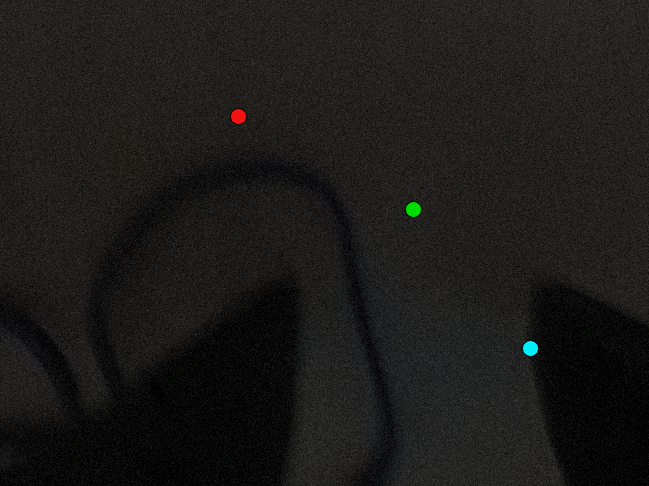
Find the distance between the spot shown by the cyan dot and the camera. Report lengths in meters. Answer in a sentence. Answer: That's 0.116 m.
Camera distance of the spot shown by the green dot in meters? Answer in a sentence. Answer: It's roughly 0.106 m from the lens.
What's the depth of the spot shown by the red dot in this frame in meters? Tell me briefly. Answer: Around 0.099 m.
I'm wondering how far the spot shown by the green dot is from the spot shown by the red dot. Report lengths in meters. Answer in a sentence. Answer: I'd say 0.027 m.
